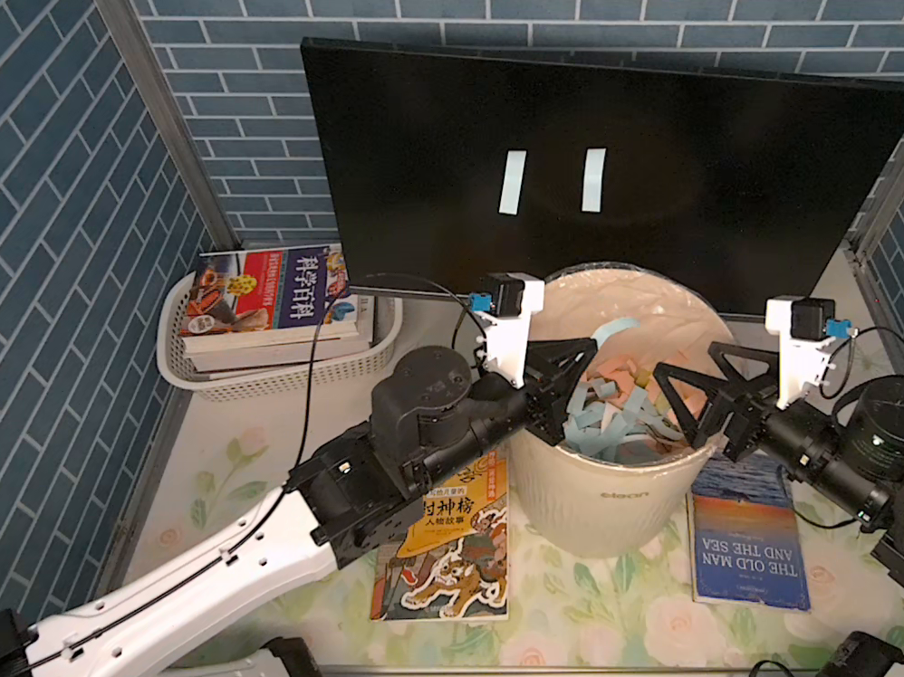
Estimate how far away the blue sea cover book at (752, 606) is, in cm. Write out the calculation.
Actual span ≈ 15.2 cm
Endpoints: (692, 600), (811, 612)
Span in the image = sqrt((811 - 692)^2 + (612 - 600)^2) = 120 px
Focal length ≈ 670 px
Distance from the camera = focal length * actual span / span in the image = 670 * 15.2 / 120 = 84.9 cm
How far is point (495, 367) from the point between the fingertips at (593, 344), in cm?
10.3
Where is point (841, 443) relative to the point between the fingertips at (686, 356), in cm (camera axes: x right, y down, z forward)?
9.0, 5.7, -12.1
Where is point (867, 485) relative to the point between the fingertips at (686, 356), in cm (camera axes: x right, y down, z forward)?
10.9, 8.9, -12.4
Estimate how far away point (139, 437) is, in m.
0.978
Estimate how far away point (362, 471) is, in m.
0.503
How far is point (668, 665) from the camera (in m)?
0.790
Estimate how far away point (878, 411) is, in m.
0.469
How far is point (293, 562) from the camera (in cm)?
45.5
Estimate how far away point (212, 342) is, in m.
0.950
